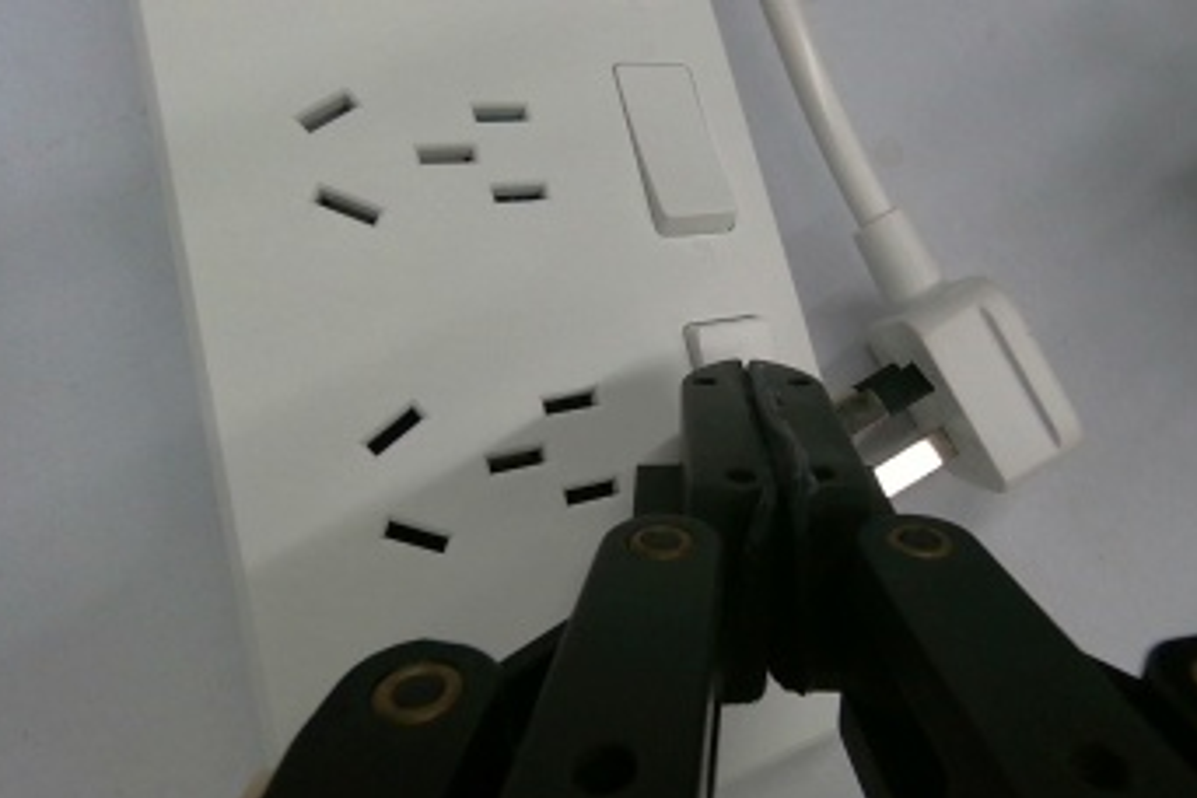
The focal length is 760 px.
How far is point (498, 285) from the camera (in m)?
0.10
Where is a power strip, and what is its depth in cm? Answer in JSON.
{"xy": [467, 190], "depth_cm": 10.5}
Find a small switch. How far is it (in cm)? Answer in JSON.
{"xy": [691, 197], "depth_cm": 11.6}
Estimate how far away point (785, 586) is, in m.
0.08
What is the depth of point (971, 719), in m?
0.05
